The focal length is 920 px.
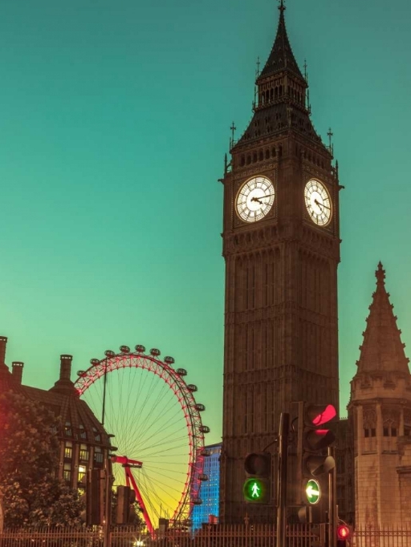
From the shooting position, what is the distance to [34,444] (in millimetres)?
48606

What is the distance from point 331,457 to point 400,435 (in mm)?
23422

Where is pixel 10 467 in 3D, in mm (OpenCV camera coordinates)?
(-10126, 10086, 47783)

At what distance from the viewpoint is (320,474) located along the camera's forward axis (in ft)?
43.4

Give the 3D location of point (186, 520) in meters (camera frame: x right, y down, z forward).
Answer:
(-1.34, 17.61, 65.38)

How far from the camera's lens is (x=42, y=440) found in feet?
162

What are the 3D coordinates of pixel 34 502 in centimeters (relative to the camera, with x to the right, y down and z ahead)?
(-884, 1182, 4738)

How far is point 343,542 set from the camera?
17.5m

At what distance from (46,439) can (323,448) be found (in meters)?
38.9

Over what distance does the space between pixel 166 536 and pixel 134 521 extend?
135 feet

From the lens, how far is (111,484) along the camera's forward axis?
2124 centimetres

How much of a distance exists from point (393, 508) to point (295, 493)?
78.0 feet

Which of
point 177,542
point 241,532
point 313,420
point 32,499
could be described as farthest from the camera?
point 32,499

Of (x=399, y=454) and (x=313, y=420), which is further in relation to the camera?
(x=399, y=454)

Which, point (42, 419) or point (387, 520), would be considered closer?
point (387, 520)

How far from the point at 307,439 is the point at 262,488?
3.65ft

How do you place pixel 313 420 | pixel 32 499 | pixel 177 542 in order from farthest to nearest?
pixel 32 499, pixel 177 542, pixel 313 420

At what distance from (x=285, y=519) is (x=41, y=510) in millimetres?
35652

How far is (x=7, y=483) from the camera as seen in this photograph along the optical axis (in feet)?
154

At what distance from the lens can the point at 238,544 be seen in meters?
28.8

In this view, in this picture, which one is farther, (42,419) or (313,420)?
(42,419)

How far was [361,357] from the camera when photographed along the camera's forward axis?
128 feet

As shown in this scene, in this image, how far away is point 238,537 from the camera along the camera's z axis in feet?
93.8
